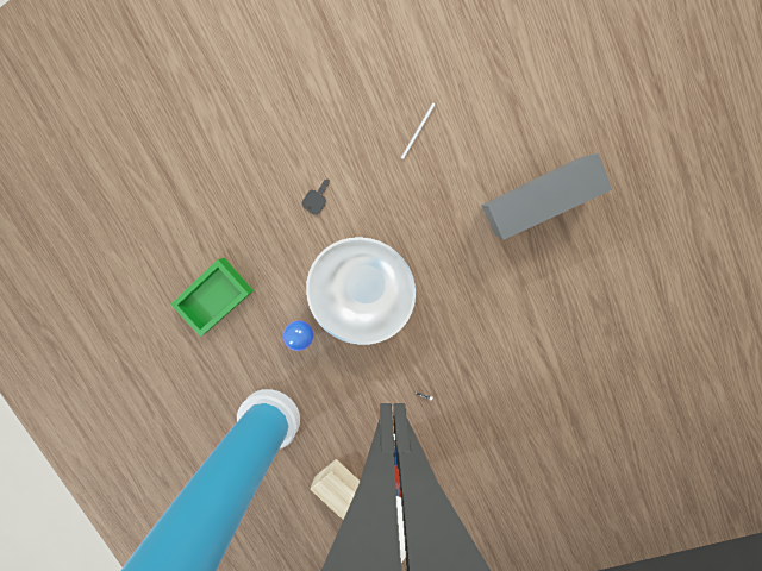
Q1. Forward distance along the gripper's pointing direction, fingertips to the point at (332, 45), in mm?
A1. 333 mm.

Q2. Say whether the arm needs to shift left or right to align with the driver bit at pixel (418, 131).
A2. Right.

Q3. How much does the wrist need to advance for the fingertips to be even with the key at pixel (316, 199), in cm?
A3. 32.3 cm.

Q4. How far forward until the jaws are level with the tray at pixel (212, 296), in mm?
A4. 336 mm.

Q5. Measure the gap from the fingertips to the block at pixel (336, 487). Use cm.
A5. 42.8 cm.

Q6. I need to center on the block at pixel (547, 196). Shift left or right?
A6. Right.

